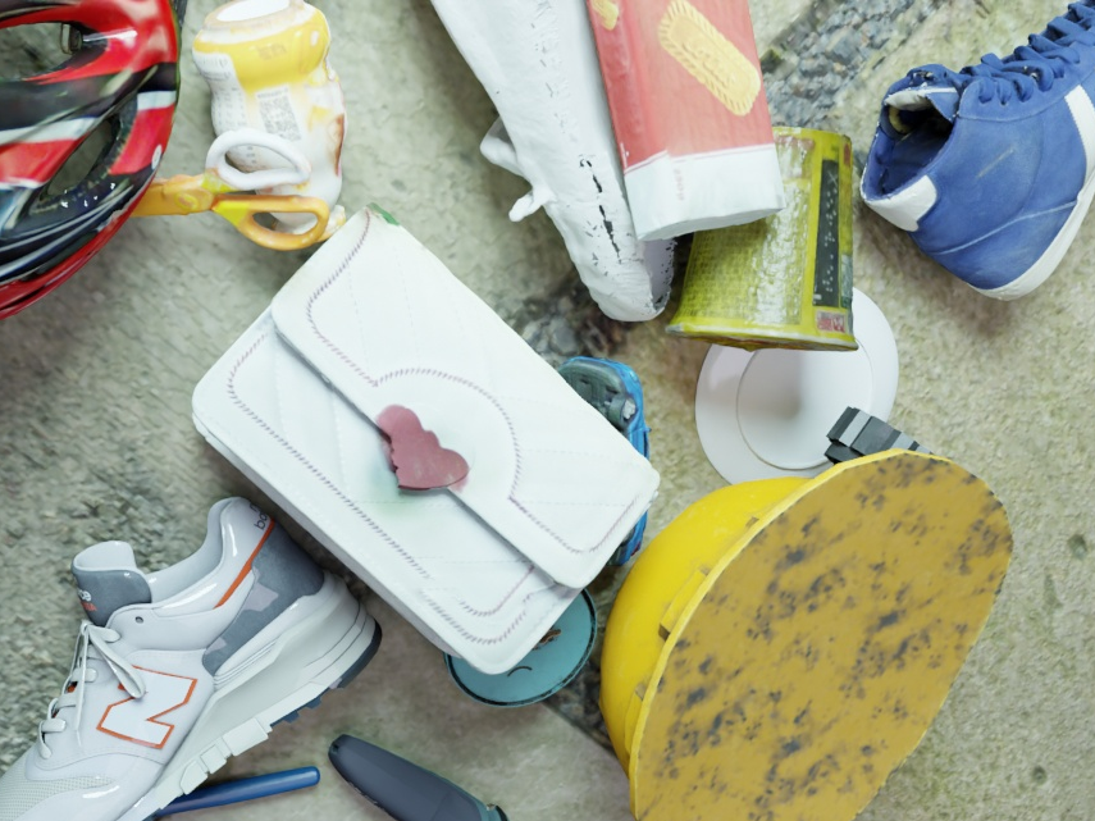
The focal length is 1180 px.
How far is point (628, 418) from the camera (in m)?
0.63
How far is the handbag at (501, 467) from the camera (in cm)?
56.6
